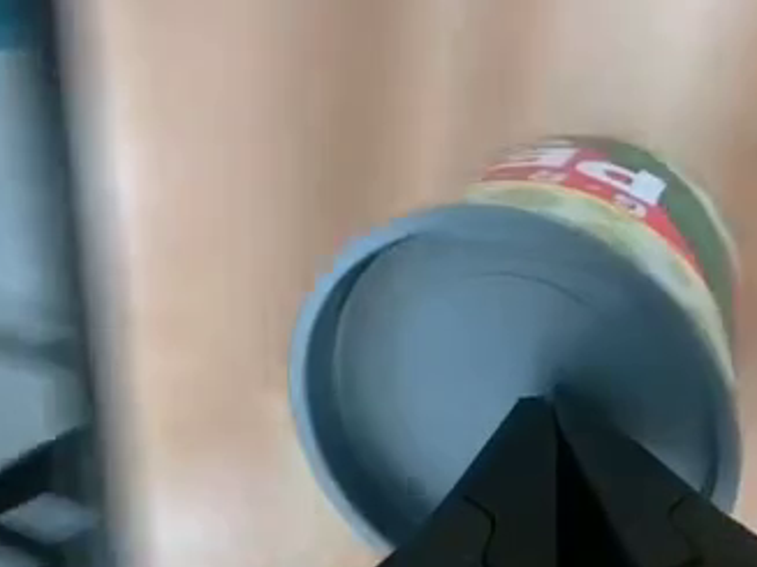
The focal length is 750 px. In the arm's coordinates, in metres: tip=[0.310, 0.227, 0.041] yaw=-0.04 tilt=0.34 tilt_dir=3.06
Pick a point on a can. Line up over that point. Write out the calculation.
Can: at (542, 288)
Spot straight below the gripper: (604, 327)
Gap right in the picture ≈ -0.001 m
Gap up in the picture ≈ 0.023 m
Picture right, in the arm's axes = (cos(yaw), sin(yaw)) = (cos(-0.04), sin(-0.04)) = (0.999, -0.040)
Picture up, in the arm's axes = (-sin(yaw), cos(yaw)) = (0.040, 0.999)
Move = gap right × picture right + gap up × picture up = -0.001 × (0.999, -0.040) + 0.023 × (0.040, 0.999) = (0.000, 0.023) m
Goal = tip + move = (0.310, 0.227) + (0.000, 0.023) = (0.310, 0.250) m
Distance to move = √(0.000² + 0.023²) = 0.023 m
Lined up already (within 0.02 m)? 0.023 ≥ 0.02, so no
